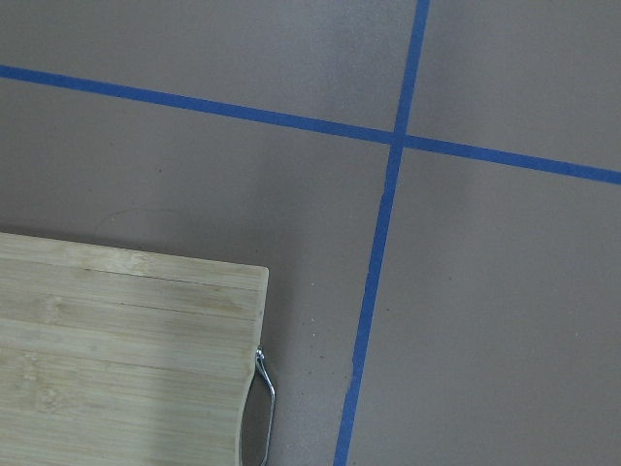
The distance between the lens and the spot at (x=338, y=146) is 37.2 cm.
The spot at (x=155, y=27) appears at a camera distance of 37.9 cm.
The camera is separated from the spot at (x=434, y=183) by 37.0 cm.
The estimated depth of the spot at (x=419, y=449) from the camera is 35.9 cm.
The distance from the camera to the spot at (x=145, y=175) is 37.2 cm.
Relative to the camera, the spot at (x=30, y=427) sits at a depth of 34.2 cm.
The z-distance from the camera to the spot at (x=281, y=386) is 36.2 cm.
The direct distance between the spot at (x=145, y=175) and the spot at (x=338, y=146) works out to 16.2 cm.
